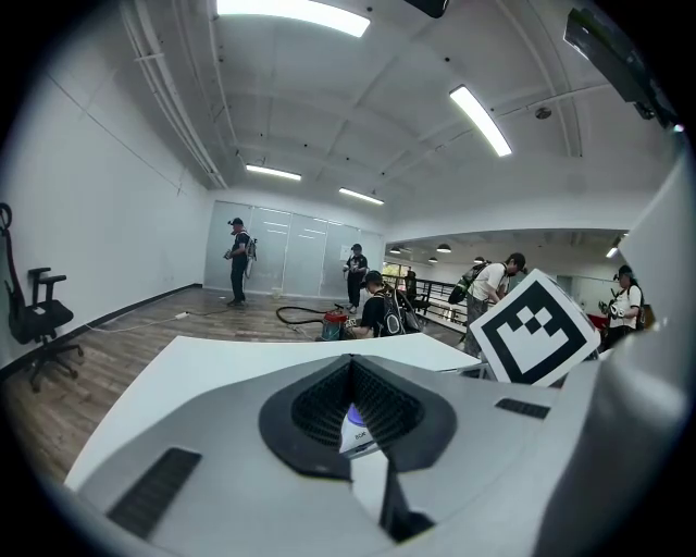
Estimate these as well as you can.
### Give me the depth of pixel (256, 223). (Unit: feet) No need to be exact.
13 feet.

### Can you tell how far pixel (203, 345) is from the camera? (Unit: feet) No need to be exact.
1 foot.

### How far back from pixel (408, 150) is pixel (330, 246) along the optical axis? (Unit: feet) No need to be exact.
6 feet.

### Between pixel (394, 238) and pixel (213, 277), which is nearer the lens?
Pixel (213, 277).

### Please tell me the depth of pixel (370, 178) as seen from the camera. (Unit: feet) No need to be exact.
13 feet.

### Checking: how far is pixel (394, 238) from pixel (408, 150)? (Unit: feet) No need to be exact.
9 feet.

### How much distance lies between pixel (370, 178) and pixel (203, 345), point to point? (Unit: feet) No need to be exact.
16 feet.

